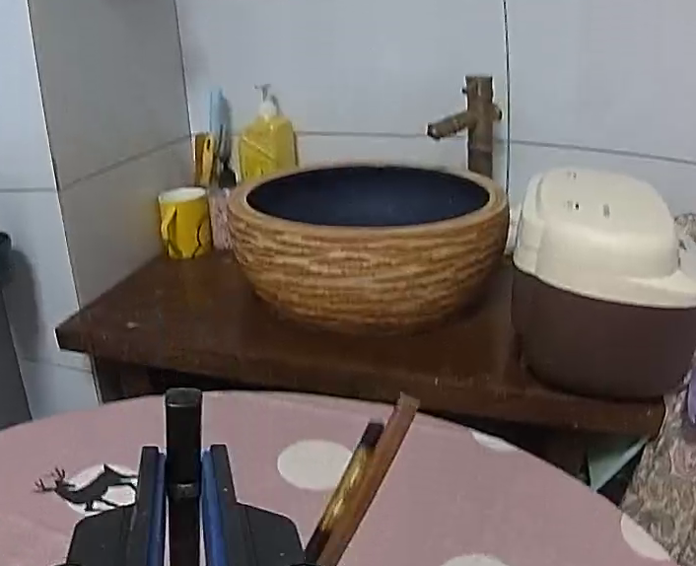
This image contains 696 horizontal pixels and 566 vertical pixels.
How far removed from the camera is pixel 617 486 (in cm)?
65.7

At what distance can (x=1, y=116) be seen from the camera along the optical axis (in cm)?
73.1

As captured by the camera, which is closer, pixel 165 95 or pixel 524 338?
pixel 524 338

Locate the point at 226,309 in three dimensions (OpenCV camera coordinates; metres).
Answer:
(-0.166, 0.035, 0.815)

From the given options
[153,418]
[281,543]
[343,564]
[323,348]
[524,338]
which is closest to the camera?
[281,543]

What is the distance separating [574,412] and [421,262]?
0.775 ft

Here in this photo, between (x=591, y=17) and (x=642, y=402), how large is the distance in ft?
2.016

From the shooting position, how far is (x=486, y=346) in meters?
0.715

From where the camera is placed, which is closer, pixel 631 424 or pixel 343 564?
pixel 343 564

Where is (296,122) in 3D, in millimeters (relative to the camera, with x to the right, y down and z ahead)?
(-84, -286, 1059)

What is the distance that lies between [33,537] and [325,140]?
2.707ft

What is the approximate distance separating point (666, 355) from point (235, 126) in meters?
0.826

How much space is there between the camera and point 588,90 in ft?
3.024

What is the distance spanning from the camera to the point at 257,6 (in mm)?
990

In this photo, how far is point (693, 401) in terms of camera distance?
0.572 m

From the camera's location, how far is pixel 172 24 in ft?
3.307

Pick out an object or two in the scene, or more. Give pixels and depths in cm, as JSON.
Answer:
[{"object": "dark chopstick", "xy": [182, 429], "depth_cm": 11.2}]

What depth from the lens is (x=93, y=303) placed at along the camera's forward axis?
836 millimetres
